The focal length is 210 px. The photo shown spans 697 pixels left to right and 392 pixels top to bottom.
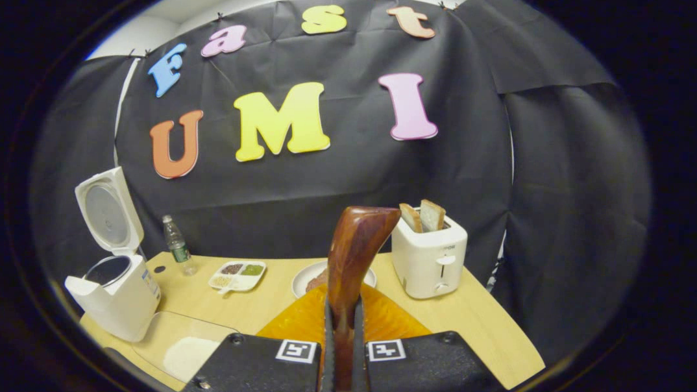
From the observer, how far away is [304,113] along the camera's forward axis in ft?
2.200

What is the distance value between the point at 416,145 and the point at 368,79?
325 millimetres

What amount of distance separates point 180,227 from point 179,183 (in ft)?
0.690

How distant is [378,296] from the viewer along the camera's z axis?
0.382 feet

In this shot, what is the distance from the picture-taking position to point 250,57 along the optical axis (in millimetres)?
614

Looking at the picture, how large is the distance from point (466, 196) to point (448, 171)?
0.139 m

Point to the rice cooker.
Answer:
(115, 299)

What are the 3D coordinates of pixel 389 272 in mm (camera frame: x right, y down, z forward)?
(110, 226, 507)

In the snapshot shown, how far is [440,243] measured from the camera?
0.354m

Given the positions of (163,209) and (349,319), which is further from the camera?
(163,209)

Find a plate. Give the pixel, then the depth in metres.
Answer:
(307,276), 0.505 metres

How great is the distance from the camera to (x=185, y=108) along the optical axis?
0.604m

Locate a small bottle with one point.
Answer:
(178, 237)

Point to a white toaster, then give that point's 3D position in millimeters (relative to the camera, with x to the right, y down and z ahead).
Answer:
[431,257], at (156, 130, 354)

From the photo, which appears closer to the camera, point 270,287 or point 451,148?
point 270,287

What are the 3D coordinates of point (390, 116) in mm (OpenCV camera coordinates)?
(147, -313, 669)

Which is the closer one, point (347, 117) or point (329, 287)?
point (329, 287)

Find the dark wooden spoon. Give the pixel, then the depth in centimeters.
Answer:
[354,250], 9.5 centimeters

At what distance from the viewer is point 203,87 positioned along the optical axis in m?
0.603

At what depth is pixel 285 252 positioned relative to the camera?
2.433 feet

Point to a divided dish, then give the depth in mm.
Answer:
(238, 275), 497 mm

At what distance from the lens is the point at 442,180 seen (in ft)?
2.342

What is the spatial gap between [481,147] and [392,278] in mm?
649
